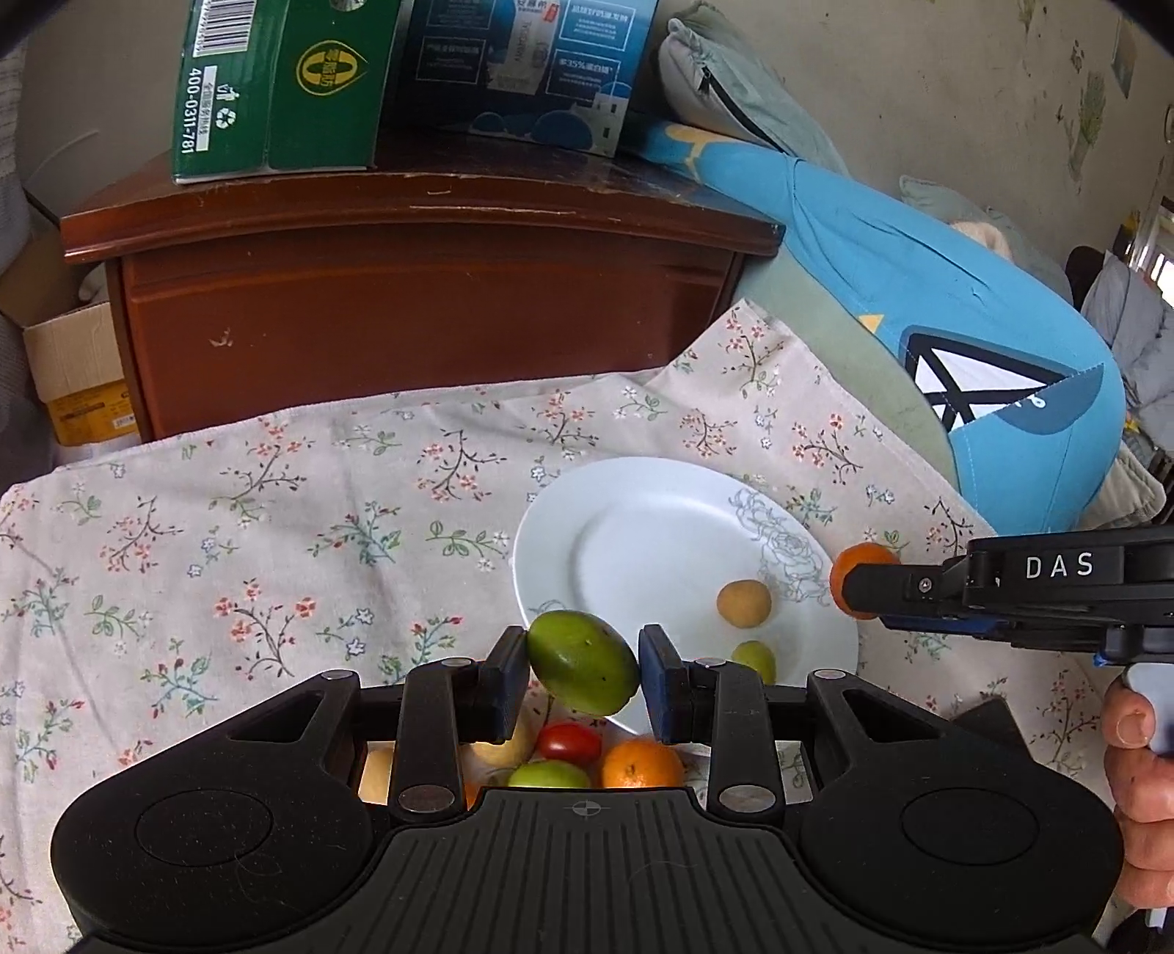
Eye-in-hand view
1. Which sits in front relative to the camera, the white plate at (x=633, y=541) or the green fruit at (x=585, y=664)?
green fruit
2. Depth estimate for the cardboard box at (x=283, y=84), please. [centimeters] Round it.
18
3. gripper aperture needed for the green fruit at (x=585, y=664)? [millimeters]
34
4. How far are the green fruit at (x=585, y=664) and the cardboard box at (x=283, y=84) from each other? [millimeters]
292
